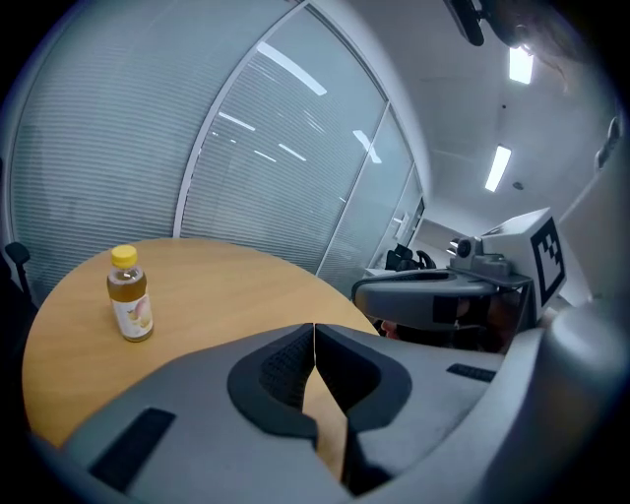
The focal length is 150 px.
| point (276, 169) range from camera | 75 centimetres. |
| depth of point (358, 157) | 108 centimetres. |
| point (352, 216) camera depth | 136 centimetres. |
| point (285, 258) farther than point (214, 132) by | 61 centimetres. |
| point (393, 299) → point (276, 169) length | 86 centimetres. |
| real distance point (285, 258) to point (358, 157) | 101 centimetres. |
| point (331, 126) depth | 81 centimetres. |
